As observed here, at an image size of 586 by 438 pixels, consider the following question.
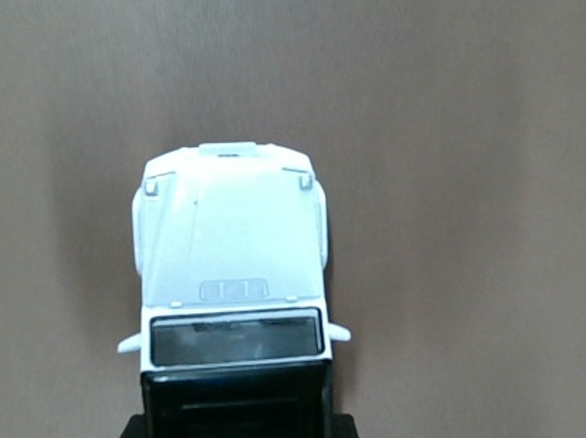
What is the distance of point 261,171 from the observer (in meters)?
0.14

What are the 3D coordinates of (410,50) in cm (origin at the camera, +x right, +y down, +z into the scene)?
(3.6, -5.1, 17.1)

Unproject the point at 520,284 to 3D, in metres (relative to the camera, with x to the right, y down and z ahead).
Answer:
(0.073, 0.021, 0.179)

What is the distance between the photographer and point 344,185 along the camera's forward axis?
17.3cm

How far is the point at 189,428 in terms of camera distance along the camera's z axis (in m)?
0.12

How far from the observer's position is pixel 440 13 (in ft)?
0.56

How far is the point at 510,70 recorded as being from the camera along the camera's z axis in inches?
6.84

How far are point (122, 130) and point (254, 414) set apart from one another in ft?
0.31

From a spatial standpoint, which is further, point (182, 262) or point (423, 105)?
point (423, 105)

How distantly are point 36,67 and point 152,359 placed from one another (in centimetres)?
9.8

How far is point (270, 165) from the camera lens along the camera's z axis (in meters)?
0.14

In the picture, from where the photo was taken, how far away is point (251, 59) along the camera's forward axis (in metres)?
0.17

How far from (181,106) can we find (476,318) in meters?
0.11

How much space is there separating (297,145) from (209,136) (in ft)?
0.09

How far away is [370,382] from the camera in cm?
17.8

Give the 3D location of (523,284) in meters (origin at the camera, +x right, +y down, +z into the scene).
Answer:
(0.074, 0.021, 0.179)

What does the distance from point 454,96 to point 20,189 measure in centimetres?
13.6

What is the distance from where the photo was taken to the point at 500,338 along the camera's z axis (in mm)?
180

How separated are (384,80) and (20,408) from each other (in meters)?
0.15

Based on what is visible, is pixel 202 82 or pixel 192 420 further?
pixel 202 82
